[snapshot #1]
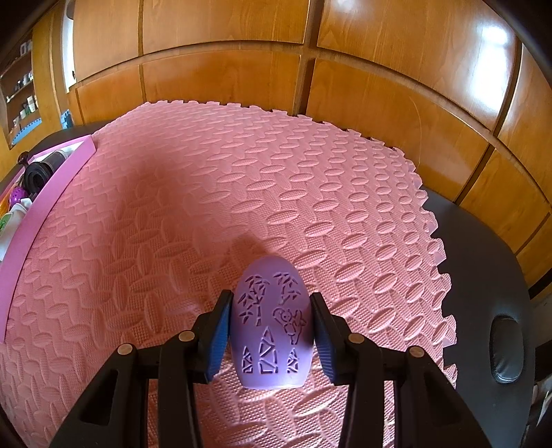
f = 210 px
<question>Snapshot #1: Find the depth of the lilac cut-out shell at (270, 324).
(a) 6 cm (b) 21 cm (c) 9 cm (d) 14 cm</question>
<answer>c</answer>
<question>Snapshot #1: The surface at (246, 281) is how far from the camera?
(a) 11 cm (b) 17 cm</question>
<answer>a</answer>
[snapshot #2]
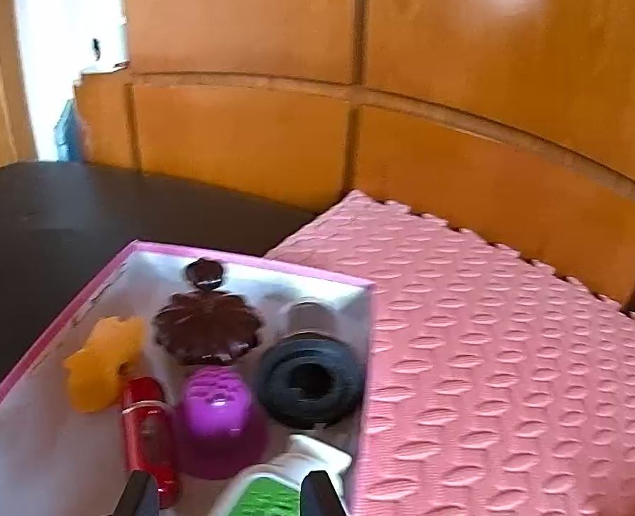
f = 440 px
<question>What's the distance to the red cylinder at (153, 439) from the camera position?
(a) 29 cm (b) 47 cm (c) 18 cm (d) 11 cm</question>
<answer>c</answer>
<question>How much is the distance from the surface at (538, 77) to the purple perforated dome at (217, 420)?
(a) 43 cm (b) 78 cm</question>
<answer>a</answer>
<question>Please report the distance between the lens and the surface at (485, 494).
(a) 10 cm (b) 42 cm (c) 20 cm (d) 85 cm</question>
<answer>c</answer>
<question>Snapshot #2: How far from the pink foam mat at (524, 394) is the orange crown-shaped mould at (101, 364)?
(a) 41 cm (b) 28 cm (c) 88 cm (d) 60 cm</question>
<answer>b</answer>
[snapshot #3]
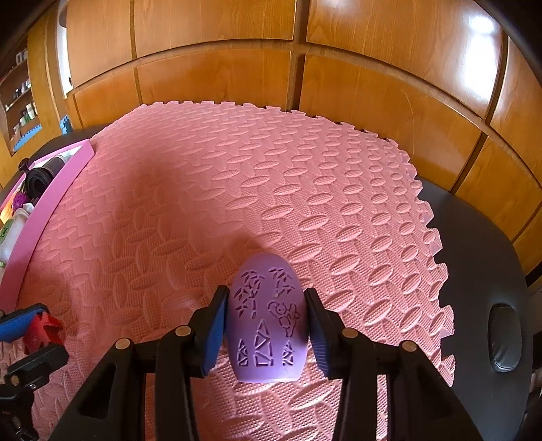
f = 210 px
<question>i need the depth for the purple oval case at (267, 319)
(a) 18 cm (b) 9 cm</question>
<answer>b</answer>
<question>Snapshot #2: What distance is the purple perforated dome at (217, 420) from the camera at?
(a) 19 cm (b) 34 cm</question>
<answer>a</answer>
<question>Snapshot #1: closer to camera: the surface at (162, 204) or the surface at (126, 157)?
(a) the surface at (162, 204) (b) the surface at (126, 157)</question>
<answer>a</answer>
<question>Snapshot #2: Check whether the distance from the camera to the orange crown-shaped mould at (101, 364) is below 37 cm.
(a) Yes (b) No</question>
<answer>a</answer>
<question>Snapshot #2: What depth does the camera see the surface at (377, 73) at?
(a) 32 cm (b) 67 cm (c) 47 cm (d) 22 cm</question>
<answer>c</answer>
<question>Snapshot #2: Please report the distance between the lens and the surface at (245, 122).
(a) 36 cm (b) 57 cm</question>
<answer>b</answer>
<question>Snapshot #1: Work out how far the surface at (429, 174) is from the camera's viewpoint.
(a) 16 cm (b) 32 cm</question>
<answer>b</answer>
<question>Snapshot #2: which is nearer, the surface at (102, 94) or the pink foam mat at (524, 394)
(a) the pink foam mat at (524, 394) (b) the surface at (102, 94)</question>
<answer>a</answer>
